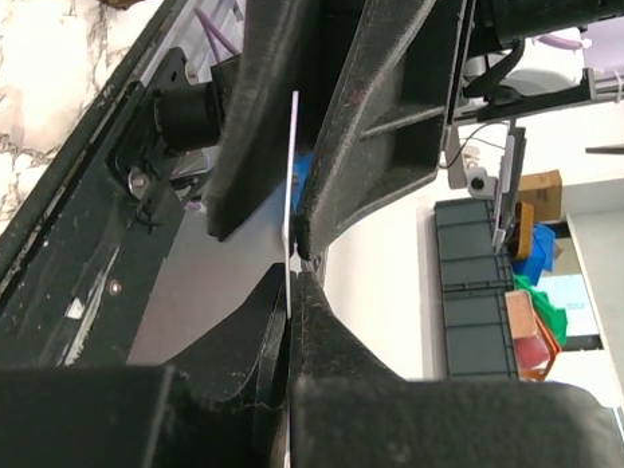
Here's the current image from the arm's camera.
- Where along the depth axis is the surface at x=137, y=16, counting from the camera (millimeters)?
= 508
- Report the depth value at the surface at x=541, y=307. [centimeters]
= 255.3
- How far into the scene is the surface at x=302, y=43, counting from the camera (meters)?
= 0.149
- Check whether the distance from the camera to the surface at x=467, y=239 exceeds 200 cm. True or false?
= true
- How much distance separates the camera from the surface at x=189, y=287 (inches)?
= 21.4
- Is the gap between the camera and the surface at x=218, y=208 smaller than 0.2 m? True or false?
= true
